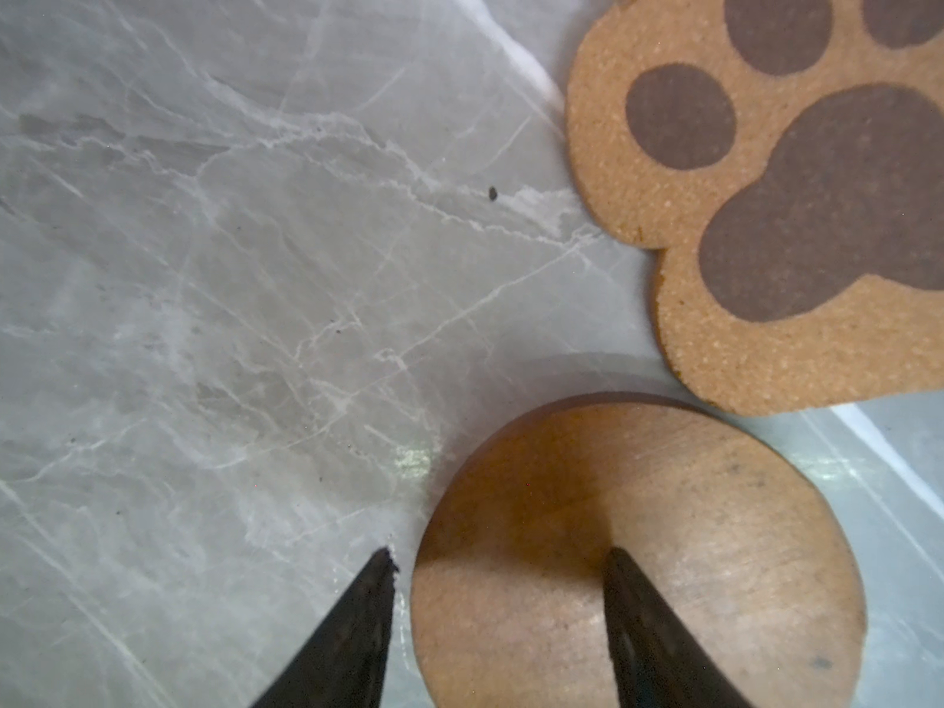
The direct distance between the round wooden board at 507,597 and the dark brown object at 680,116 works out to 11.5 cm.
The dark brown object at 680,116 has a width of 2.2 cm.
